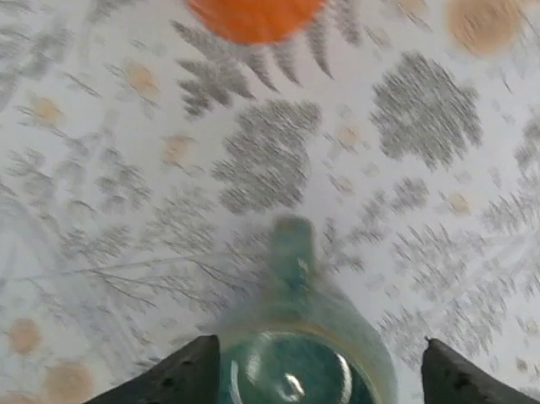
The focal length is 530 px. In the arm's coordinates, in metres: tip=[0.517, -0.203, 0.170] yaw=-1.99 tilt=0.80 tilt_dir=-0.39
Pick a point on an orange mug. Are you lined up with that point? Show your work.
Orange mug: pixel (252, 12)
Going straight down, the gripper lands at: (329, 294)
Offset right in the picture ≈ -0.042 m
Offset up in the picture ≈ 0.152 m
Picture right, in the arm's axes = (cos(yaw), sin(yaw)) = (cos(-1.99), sin(-1.99)) = (-0.407, -0.913)
Picture up, in the arm's axes = (-sin(yaw), cos(yaw)) = (0.913, -0.407)
Move = offset right × picture right + offset up × picture up = -0.042 × (-0.407, -0.913) + 0.152 × (0.913, -0.407) = (0.156, -0.024) m
Target = tip + move = (0.517, -0.203) + (0.156, -0.024) = (0.673, -0.227) m
Length of the move = √(0.156² + (-0.024)²) = 0.158 m
Lined up (within 0.02 m)? 0.158 ≥ 0.02, so no
